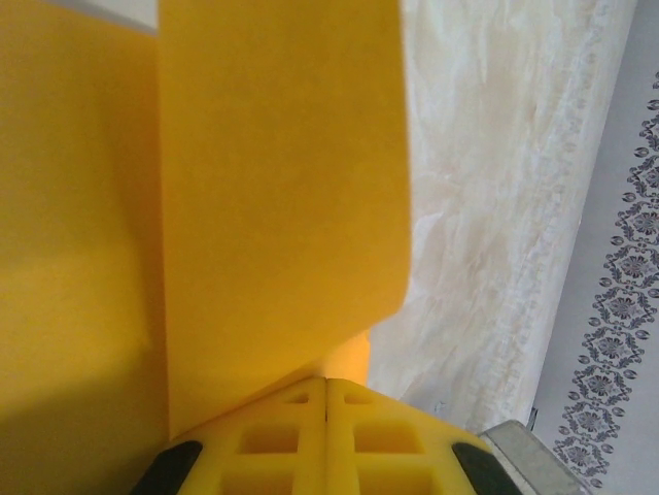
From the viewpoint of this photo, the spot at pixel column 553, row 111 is 9.6 inches away.
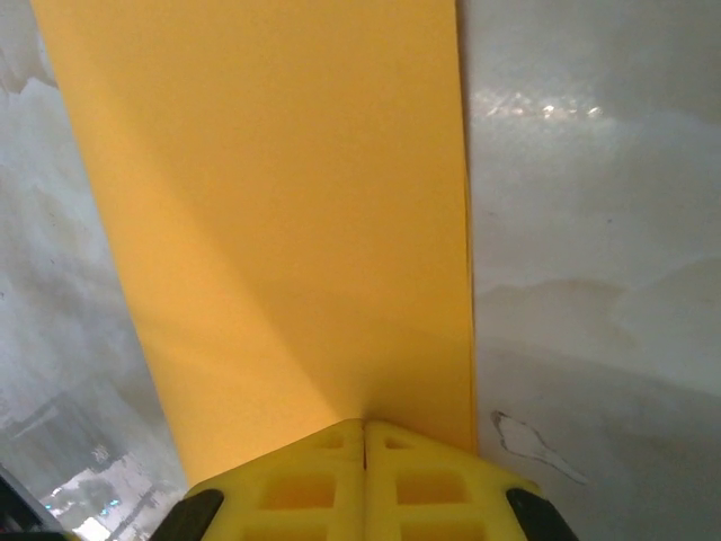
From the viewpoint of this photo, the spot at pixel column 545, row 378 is 2.7 inches away.
